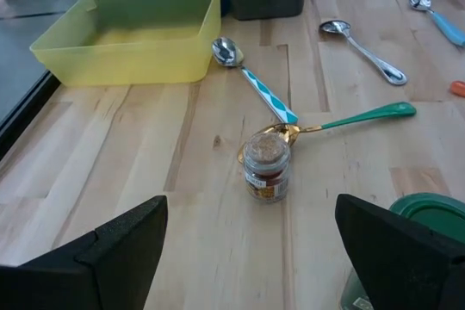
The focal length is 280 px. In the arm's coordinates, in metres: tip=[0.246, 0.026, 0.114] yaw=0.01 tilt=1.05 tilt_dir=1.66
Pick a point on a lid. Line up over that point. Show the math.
Lid: pixel (436, 210)
Where the gripper would land: (266, 293)
Error right in the picture ≈ 0.080 m
Error up in the picture ≈ 0.005 m
Picture right, in the arm's axes = (cos(yaw), sin(yaw)) = (cos(0.01), sin(0.01)) = (1.000, 0.010)
Picture up, in the arm's axes = (-sin(yaw), cos(yaw)) = (-0.010, 1.000)
Move = error right * picture right + error up * picture up = 0.080 * (1.000, 0.010) + 0.005 * (-0.010, 1.000) = (0.080, 0.006) m
New position = tip + move = (0.246, 0.026) + (0.080, 0.006) = (0.326, 0.032) m
Distance to move = sqrt(0.080^2 + 0.006^2) = 0.080 m
Lined up before the move (within 0.02 m)? 0.080 >= 0.02, so no
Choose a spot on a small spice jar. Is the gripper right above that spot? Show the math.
Small spice jar: pixel (265, 149)
Where the gripper would land: (266, 293)
Error right in the picture ≈ 0.010 m
Error up in the picture ≈ 0.092 m
Picture right, in the arm's axes = (cos(yaw), sin(yaw)) = (cos(0.01), sin(0.01)) = (1.000, 0.010)
Picture up, in the arm's axes = (-sin(yaw), cos(yaw)) = (-0.010, 1.000)
Move = error right * picture right + error up * picture up = 0.010 * (1.000, 0.010) + 0.092 * (-0.010, 1.000) = (0.009, 0.092) m
New position = tip + move = (0.246, 0.026) + (0.009, 0.092) = (0.255, 0.118) m
Distance to move = sqrt(0.009^2 + 0.092^2) = 0.092 m
Lined up (within 0.02 m)? 0.092 >= 0.02, so no
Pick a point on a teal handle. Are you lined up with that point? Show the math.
Teal handle: pixel (457, 37)
Where the gripper would land: (266, 293)
Error right in the picture ≈ 0.276 m
Error up in the picture ≈ 0.294 m
Picture right, in the arm's axes = (cos(yaw), sin(yaw)) = (cos(0.01), sin(0.01)) = (1.000, 0.010)
Picture up, in the arm's axes = (-sin(yaw), cos(yaw)) = (-0.010, 1.000)
Move = error right * picture right + error up * picture up = 0.276 * (1.000, 0.010) + 0.294 * (-0.010, 1.000) = (0.273, 0.297) m
New position = tip + move = (0.246, 0.026) + (0.273, 0.297) = (0.519, 0.323) m
Distance to move = sqrt(0.273^2 + 0.297^2) = 0.403 m
Lined up (within 0.02 m)? 0.403 >= 0.02, so no
